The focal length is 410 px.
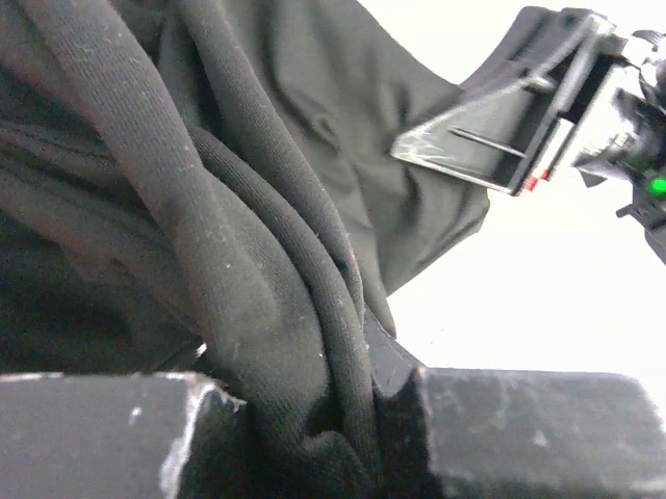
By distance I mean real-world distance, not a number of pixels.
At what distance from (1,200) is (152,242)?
0.056 m

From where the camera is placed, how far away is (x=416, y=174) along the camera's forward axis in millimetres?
237

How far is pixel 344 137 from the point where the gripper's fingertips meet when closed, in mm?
106

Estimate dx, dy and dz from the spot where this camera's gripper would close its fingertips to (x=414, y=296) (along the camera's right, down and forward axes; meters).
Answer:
(0.122, 0.048, 0.455)

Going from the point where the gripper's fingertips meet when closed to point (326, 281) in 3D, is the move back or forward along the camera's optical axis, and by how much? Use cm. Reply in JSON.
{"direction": "back", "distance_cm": 6.6}

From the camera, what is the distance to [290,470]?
6.6 centimetres

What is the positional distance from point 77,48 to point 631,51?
0.251 meters

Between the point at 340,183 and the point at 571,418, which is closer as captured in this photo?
the point at 571,418

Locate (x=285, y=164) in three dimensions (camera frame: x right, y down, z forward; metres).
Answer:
(-0.012, -0.022, 0.104)

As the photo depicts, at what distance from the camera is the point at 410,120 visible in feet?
0.732

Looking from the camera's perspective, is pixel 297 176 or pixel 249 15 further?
pixel 249 15

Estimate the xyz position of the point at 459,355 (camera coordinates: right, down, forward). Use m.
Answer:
(0.215, 0.177, 0.699)

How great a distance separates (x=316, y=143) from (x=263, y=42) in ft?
0.178

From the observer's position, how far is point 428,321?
0.632 metres

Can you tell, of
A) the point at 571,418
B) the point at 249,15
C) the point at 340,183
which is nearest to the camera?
the point at 571,418

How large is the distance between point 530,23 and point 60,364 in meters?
0.298

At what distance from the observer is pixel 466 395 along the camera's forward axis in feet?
0.108

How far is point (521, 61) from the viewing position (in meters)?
0.226

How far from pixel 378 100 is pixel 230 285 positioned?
0.171 metres

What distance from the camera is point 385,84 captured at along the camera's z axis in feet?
0.706

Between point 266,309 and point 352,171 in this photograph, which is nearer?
point 266,309

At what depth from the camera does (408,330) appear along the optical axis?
1.941ft

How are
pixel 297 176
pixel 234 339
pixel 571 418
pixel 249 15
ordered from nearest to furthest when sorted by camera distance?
pixel 571 418 < pixel 234 339 < pixel 297 176 < pixel 249 15

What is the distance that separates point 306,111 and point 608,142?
18.3 cm

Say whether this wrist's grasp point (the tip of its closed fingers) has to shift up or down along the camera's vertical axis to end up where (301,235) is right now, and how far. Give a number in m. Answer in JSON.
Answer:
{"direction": "up", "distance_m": 0.022}

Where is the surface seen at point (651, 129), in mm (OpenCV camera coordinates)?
(193, -74, 246)

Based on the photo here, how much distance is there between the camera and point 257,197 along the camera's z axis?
0.092 m
